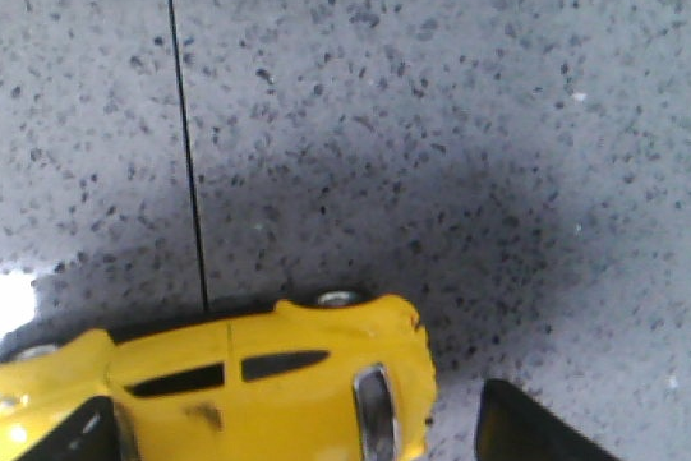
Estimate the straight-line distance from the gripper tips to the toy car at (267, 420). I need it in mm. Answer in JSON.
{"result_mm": 9}
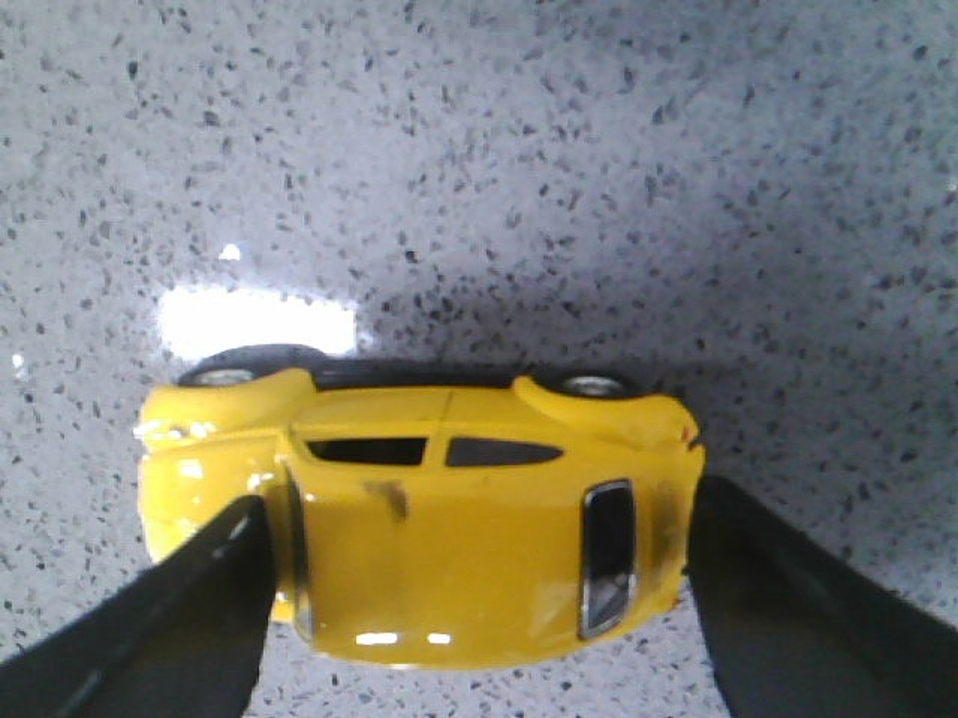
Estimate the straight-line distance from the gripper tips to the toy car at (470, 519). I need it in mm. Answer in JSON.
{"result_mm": 9}
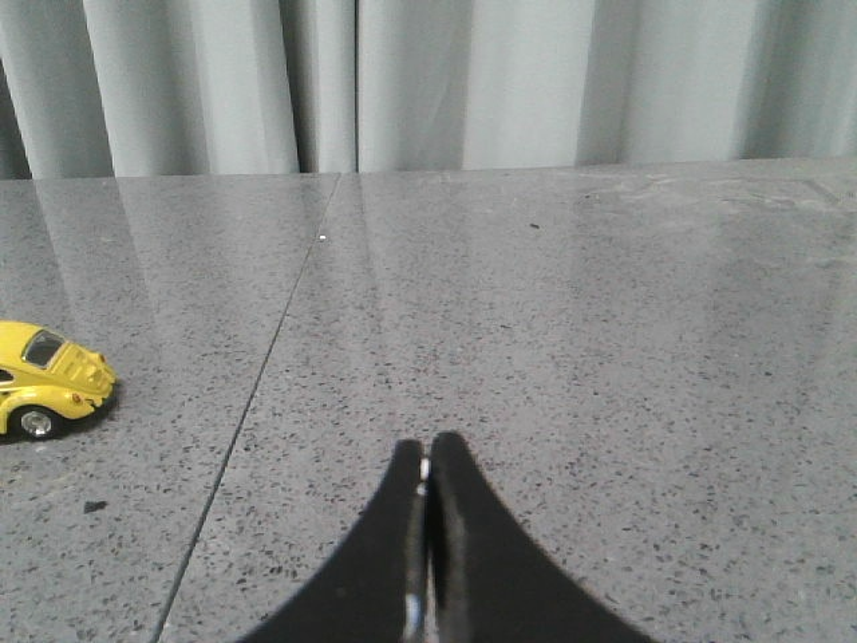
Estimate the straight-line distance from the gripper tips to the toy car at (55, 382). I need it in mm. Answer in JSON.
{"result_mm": 218}
